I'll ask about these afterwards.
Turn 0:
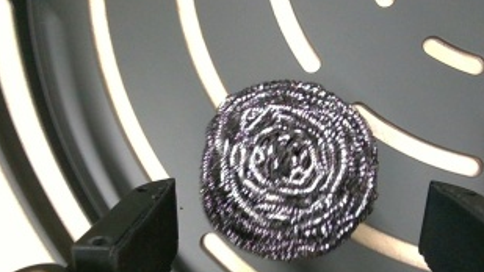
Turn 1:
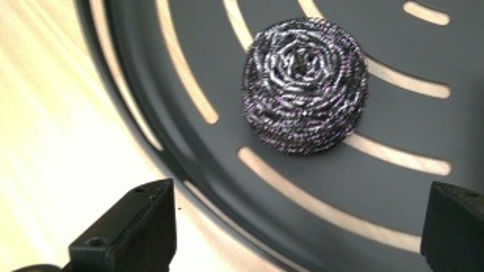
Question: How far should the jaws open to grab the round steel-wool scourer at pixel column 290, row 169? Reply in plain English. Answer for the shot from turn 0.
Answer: The round steel-wool scourer at pixel column 290, row 169: about 54 mm.

